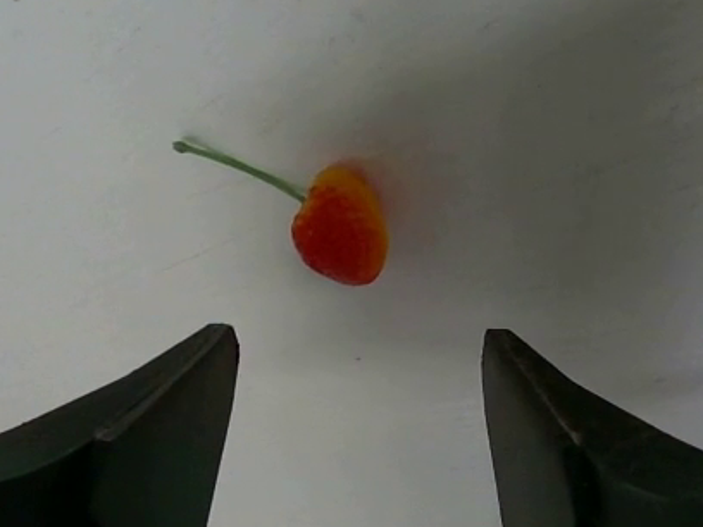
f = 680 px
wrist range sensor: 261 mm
Along the viewing direction, how far away is the white tabletop at [615, 54], in metres? Answer: About 0.120 metres
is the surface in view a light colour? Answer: yes, it's pale
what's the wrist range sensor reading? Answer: 261 mm
Estimate the distance between the camera and point [488, 324]. Measure in metres. Answer: About 0.179 metres
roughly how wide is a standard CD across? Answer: about 12 cm
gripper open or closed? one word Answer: open
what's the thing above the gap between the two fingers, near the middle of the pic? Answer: a red and yellow cherry
